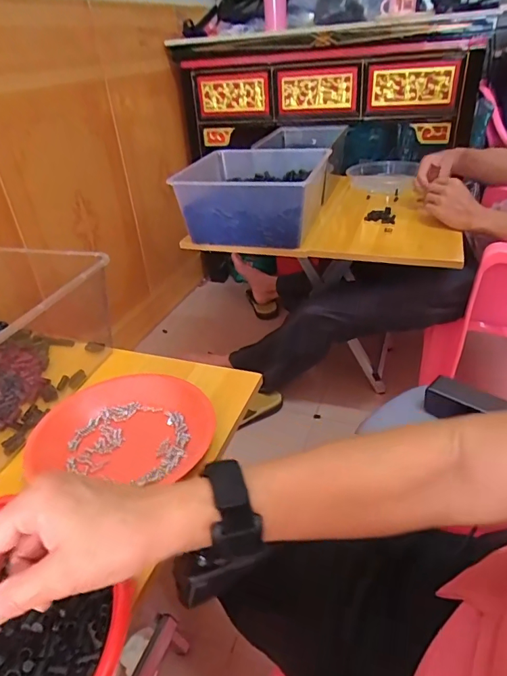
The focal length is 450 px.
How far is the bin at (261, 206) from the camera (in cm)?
101.0
